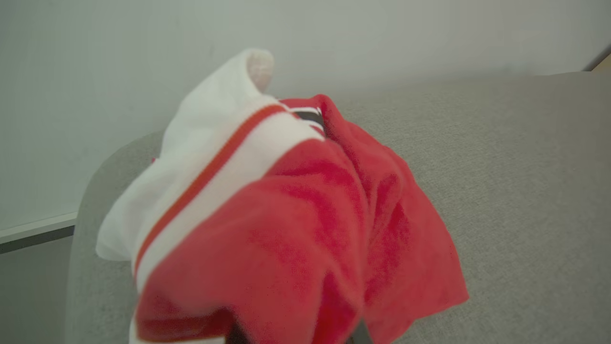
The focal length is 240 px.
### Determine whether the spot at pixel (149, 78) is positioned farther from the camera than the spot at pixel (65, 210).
no

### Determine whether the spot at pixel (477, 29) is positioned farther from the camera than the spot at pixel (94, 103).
yes

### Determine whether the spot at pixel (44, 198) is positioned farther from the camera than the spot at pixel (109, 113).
yes

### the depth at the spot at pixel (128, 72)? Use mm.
277 millimeters or so.

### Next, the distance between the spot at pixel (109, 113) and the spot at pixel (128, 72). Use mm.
approx 74 millimeters

